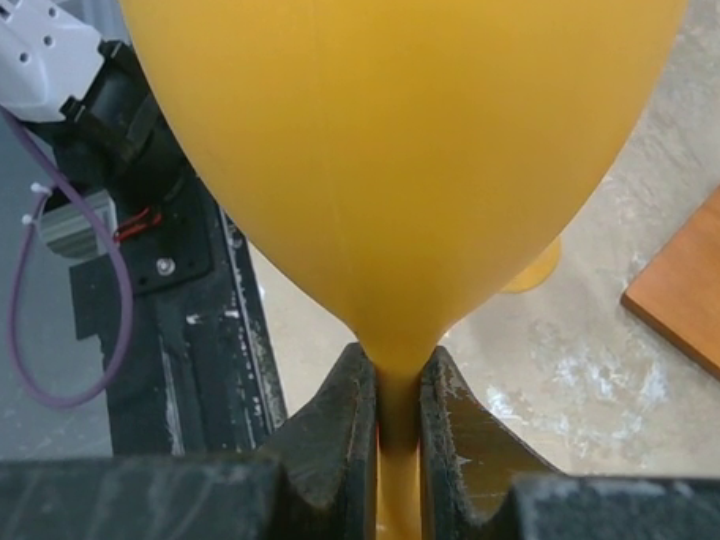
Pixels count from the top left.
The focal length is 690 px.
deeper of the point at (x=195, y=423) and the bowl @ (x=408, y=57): the point at (x=195, y=423)
